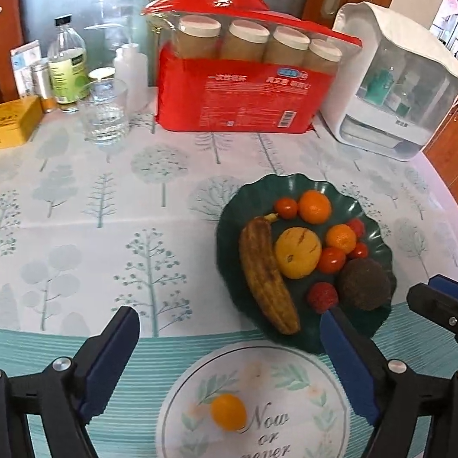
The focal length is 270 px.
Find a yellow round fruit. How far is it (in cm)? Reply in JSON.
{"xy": [298, 252], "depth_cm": 26.2}
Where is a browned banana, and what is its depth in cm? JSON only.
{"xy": [267, 276], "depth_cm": 25.5}
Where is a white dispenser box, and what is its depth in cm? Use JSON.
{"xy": [393, 85], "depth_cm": 36.5}
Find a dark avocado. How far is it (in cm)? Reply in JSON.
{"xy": [365, 282], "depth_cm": 25.5}
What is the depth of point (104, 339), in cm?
8.6
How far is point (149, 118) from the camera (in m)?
0.42
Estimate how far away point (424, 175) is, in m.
0.50
